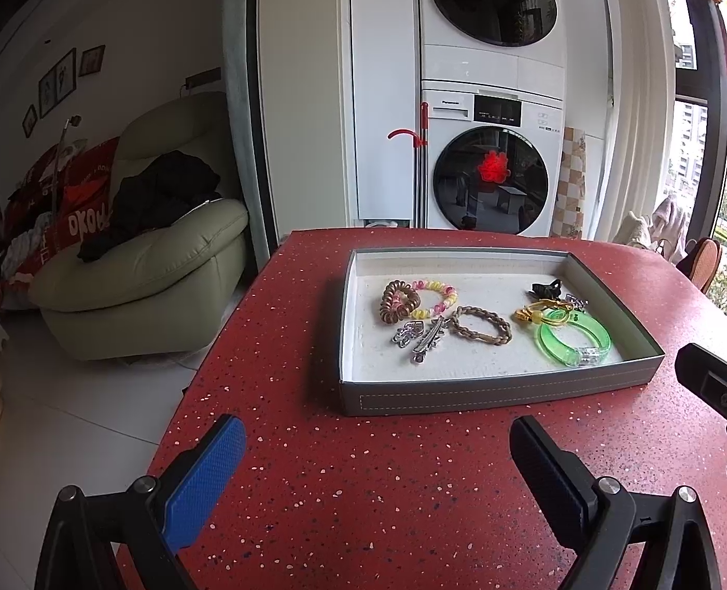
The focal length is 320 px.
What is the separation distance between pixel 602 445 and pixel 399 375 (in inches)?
6.78

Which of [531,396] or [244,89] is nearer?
[531,396]

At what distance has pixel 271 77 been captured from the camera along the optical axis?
80.1cm

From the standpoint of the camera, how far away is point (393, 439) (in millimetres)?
198

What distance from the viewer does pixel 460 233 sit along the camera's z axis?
1.653ft

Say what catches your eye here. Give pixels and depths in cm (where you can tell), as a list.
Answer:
- sofa [141, 277]: 77.6 cm
- beaded bracelet [434, 298]
- yellow cord [543, 313]
- black clip [545, 287]: 31.1 cm
- coiled hair tie [400, 303]
- grey tray [478, 396]: 20.2 cm

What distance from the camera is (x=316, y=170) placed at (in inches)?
37.86

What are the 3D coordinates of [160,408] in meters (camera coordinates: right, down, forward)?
(-0.691, 0.364, 0.870)

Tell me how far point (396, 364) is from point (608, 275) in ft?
1.237

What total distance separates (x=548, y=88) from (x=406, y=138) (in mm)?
634

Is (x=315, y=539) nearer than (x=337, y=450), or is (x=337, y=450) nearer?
(x=315, y=539)

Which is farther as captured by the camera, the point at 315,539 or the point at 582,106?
the point at 582,106

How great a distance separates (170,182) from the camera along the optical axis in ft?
3.249

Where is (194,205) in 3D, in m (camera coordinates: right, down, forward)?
(-0.600, -0.330, 0.995)

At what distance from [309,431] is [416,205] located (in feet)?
3.255

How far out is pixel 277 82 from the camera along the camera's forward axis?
2.654 feet

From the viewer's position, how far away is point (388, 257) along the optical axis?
0.373 m

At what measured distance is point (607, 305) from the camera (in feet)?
0.923
